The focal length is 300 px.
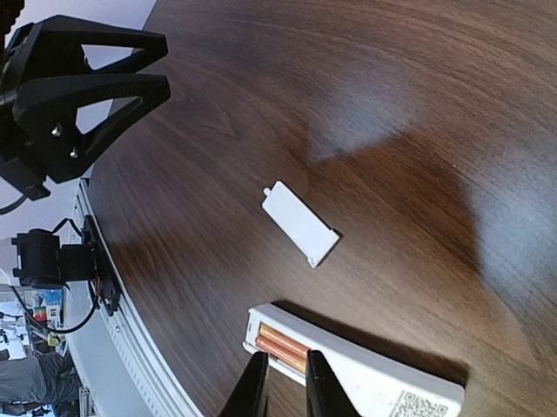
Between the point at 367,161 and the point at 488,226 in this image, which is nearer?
the point at 488,226

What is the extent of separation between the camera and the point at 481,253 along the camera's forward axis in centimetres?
12.8

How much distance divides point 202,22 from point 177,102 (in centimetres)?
10.3

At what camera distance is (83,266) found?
1.272 feet

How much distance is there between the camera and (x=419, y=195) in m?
0.151

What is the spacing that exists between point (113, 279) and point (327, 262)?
0.351 metres

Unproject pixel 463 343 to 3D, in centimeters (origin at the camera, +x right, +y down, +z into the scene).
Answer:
(9.9, 7.5, 12.8)

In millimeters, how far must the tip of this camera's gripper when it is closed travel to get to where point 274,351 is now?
99

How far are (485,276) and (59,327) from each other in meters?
1.101

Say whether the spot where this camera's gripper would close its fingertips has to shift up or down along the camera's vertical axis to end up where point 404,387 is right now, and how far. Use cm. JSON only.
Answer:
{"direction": "down", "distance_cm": 4.1}

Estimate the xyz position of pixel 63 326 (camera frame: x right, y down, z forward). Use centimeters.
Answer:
(-68.6, 37.5, 69.5)

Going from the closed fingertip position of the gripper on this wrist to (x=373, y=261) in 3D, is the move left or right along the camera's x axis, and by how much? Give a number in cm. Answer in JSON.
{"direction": "right", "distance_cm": 5.1}

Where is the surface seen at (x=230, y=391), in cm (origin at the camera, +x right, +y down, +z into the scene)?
(-4.9, 17.1, 23.3)

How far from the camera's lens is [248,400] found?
6.3 centimetres

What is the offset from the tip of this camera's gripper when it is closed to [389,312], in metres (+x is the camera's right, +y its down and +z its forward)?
(0.060, 0.007, 0.065)

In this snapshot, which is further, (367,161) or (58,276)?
(58,276)

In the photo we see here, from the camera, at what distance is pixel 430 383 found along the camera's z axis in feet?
0.413

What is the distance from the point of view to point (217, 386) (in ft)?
0.805

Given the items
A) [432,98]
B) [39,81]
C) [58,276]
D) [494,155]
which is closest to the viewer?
[39,81]

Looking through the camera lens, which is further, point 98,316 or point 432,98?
point 98,316

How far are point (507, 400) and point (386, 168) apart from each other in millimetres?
157

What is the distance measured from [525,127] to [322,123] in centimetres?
12.6

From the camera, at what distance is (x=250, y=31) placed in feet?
0.779

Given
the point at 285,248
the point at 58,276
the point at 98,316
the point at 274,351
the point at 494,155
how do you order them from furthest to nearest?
the point at 98,316 → the point at 58,276 → the point at 285,248 → the point at 274,351 → the point at 494,155

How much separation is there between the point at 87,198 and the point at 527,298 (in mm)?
644

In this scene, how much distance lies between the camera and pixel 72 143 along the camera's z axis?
0.421 ft

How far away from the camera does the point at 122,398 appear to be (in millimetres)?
402
